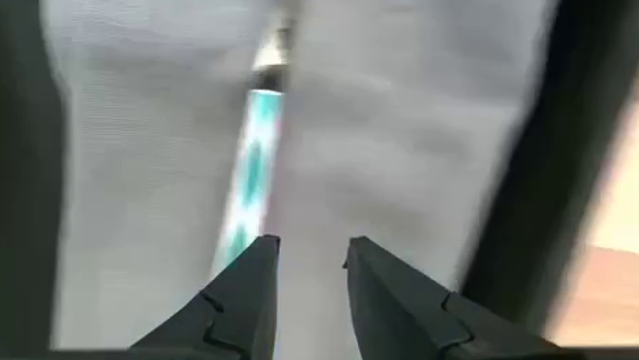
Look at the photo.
What's the camera depth reading for the surface at (240, 203)? Answer: 0.135 m
What's the camera depth reading for the surface at (0, 97)? Answer: 0.140 m
What's the camera depth reading for the surface at (145, 264)? Answer: 0.142 m
What's the camera depth reading for the surface at (464, 254)? Answer: 0.142 m
What's the camera depth reading for the surface at (143, 225)? Answer: 0.137 m
What's the camera depth reading for the surface at (167, 15)? Answer: 0.118 m
